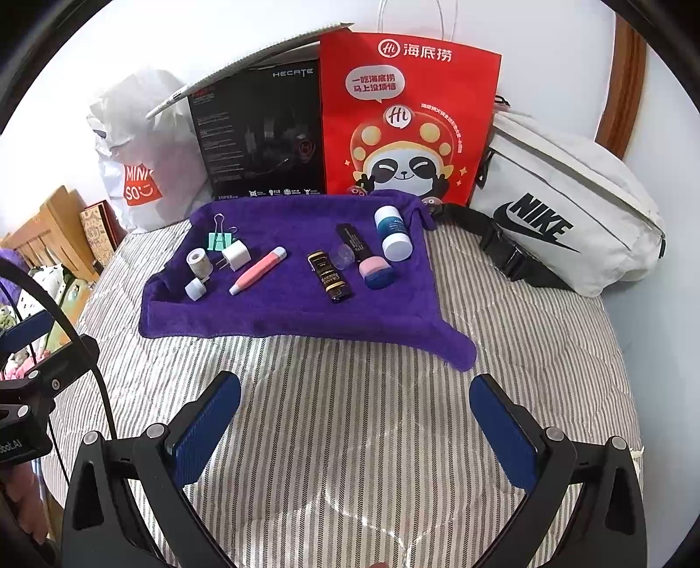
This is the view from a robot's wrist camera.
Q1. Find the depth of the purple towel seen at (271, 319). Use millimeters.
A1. 251 millimeters.

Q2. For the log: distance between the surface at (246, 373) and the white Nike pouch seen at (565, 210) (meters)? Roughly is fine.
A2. 0.44 meters.

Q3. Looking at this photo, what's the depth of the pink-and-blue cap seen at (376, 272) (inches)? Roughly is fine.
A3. 12 inches.

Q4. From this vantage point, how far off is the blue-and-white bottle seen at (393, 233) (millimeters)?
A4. 319 millimeters.

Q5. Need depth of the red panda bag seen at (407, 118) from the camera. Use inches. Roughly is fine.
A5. 12 inches.

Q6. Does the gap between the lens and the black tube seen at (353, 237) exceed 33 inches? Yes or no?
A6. No.

